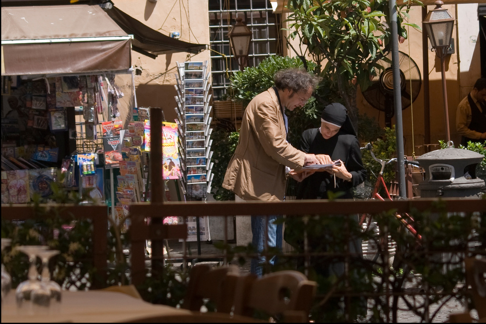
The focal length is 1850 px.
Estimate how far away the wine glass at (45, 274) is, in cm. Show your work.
Endpoints: (48, 250), (52, 304)
True size ≈ 19.9 cm
Size in the image = √((52 − 48)² + (304 − 250)²) = 54 px
Distance = focal length × true size / size in the image = 1850 × 19.9 / 54 = 681.8 cm
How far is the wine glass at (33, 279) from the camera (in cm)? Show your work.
Endpoints: (31, 245), (29, 308)
True size ≈ 23.3 cm
Size in the image = √((31 − 29)² + (308 − 245)²) = 63 px
Distance = focal length × true size / size in the image = 1850 × 23.3 / 63 = 684.2 cm
